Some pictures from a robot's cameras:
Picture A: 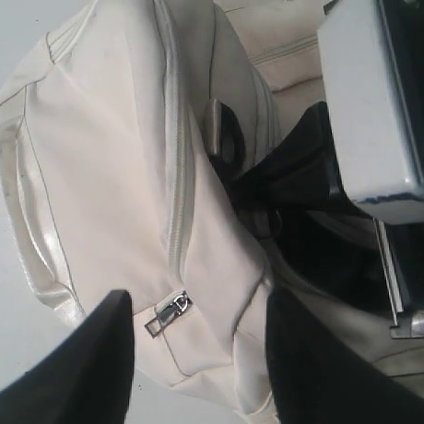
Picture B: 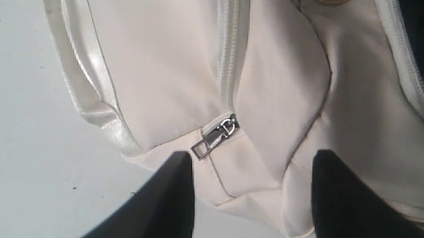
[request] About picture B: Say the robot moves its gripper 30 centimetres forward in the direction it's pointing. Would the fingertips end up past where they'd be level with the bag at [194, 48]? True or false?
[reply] True.
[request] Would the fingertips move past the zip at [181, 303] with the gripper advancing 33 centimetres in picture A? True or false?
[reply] True.
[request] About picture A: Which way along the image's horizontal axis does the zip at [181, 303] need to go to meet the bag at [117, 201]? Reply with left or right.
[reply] Left.
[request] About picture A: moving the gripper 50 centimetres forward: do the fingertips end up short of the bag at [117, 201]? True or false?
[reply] False.
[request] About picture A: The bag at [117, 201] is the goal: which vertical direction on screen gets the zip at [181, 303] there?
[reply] Up.
